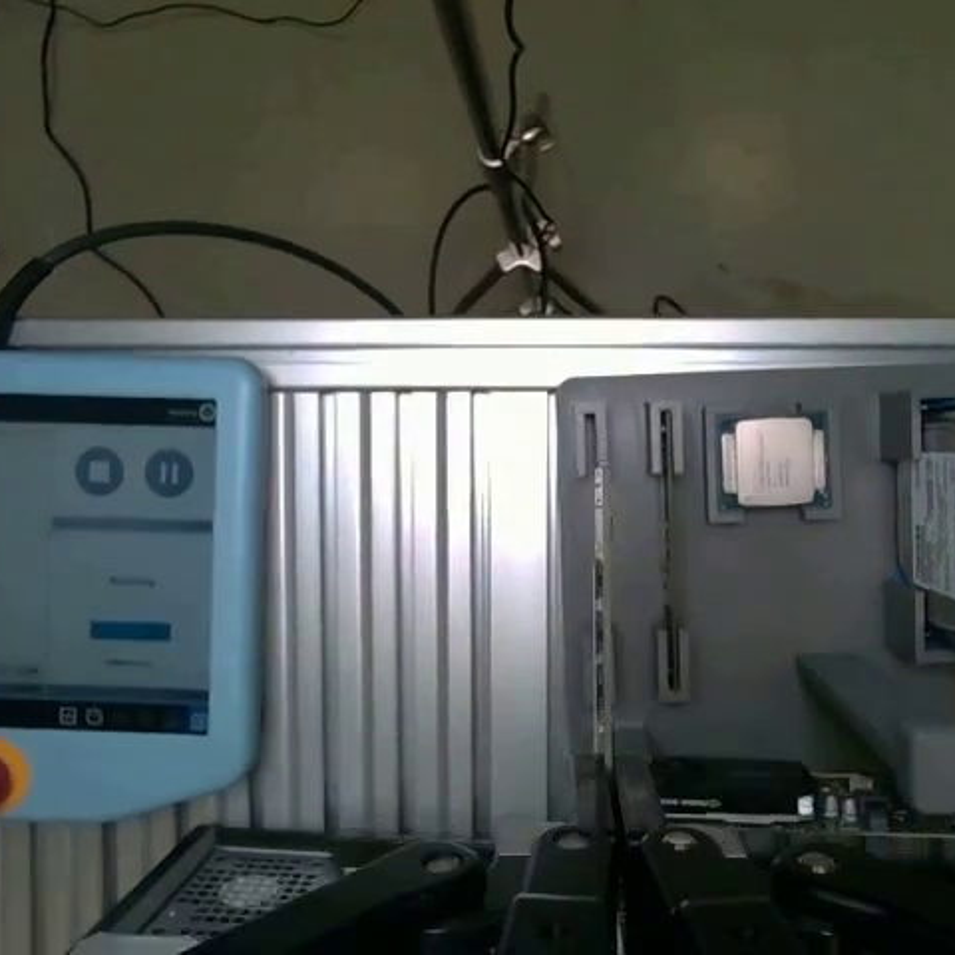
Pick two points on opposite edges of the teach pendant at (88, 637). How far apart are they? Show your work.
True size: about 22.5 cm
Endpoints: (88, 353), (88, 818)
Apparent size = 818 - 353 = 465 px
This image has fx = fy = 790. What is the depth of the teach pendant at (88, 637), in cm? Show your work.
Depth = focal length * true size / apparent size = 790 * 22.5 / 465 = 38.2 cm
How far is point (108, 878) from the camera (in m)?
0.42
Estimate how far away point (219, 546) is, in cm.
37.6
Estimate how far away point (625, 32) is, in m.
1.24
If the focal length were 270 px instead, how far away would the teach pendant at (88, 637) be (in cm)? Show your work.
Depth = focal length * true size / apparent size = 270 * 22.5 / 465 = 13.1 cm
